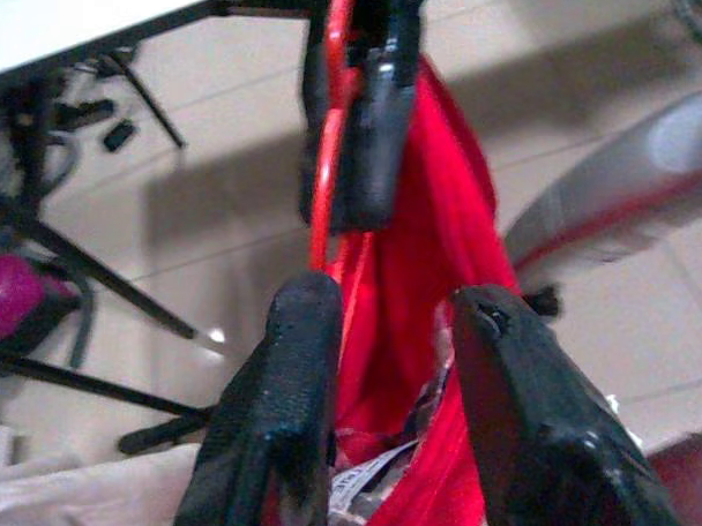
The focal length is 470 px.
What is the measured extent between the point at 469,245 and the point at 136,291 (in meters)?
0.747

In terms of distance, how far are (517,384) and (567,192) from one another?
0.407 metres

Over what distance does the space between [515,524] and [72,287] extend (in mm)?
1182

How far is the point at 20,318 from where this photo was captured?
949 mm

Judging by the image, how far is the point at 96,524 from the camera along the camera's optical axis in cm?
38.3

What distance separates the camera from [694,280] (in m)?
0.838

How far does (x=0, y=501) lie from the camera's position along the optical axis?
12.11 inches

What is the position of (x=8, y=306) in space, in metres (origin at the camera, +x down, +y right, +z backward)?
(0.087, -0.687, -0.921)

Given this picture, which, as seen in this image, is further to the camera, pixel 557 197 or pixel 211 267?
pixel 211 267

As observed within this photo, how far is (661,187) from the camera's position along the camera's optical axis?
0.341m

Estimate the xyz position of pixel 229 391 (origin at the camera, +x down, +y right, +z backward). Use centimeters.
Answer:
(1.8, -1.7, -6.5)

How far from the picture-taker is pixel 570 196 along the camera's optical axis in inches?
16.45

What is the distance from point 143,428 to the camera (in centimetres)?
94.0

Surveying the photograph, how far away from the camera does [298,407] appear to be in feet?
0.197

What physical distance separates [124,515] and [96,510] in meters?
0.037

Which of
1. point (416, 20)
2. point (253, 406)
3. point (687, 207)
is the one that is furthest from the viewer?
point (687, 207)

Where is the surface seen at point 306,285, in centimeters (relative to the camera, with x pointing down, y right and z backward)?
(0.4, -0.9, -8.7)

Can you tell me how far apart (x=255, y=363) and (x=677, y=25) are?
4.418 feet

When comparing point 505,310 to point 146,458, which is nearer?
point 505,310

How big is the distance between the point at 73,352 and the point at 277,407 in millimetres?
1120

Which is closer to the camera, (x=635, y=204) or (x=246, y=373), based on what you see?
(x=246, y=373)

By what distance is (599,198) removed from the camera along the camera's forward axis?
0.387 m

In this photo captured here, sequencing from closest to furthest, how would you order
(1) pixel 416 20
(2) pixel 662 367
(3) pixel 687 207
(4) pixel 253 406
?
(4) pixel 253 406 → (1) pixel 416 20 → (3) pixel 687 207 → (2) pixel 662 367
